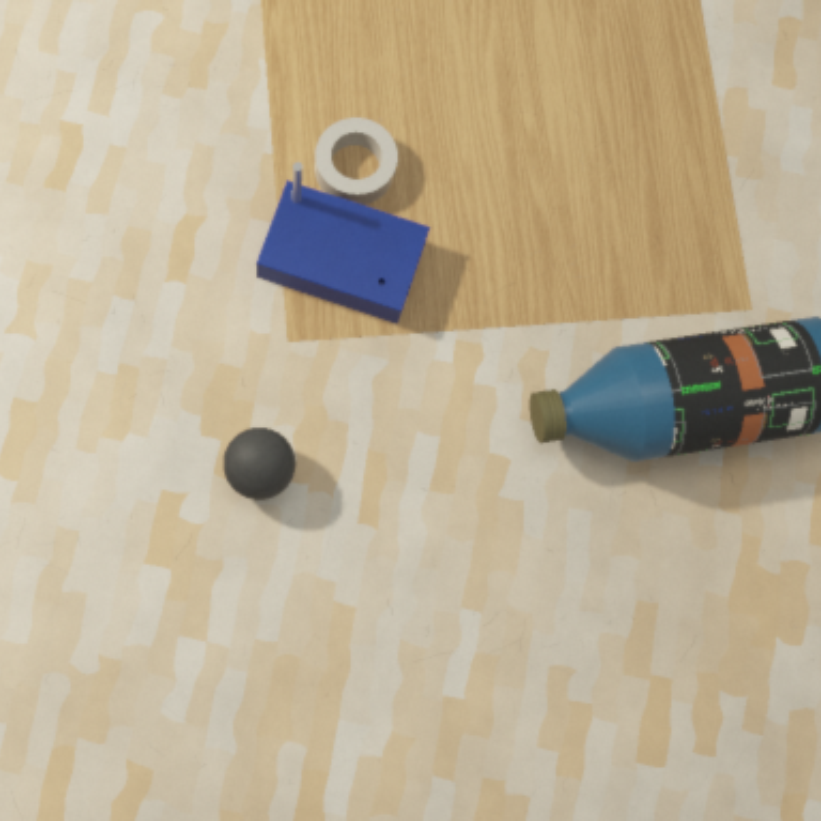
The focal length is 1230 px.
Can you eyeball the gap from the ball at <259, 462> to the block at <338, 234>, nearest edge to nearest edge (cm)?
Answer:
9.3 centimetres
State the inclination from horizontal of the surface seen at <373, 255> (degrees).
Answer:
0 degrees
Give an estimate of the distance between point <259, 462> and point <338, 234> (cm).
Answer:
15.3 centimetres
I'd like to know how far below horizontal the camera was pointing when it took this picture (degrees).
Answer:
76 degrees
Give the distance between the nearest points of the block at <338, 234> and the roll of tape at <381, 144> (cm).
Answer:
0.7 centimetres
